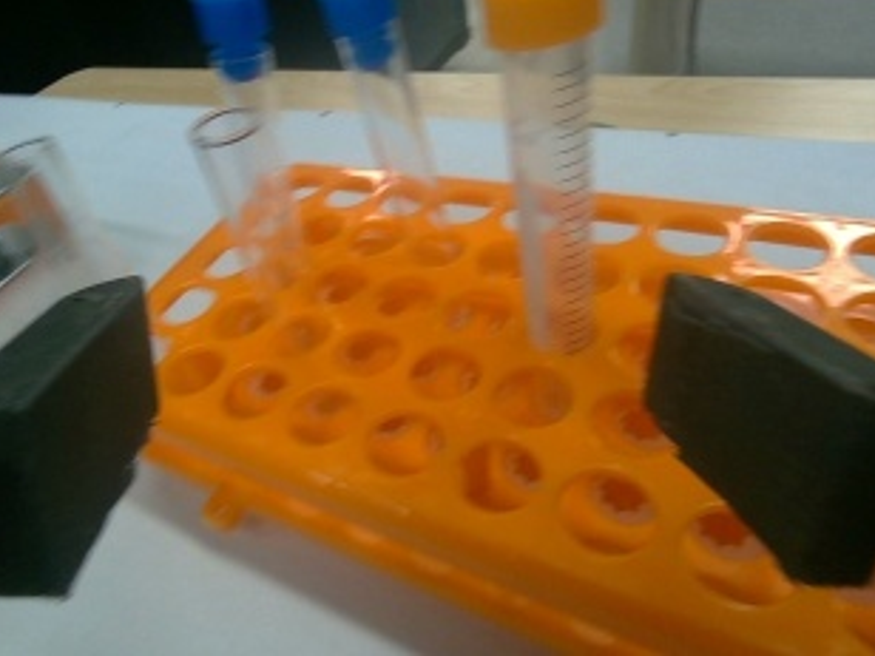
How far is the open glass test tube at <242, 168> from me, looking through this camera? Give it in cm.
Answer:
12.9 centimetres
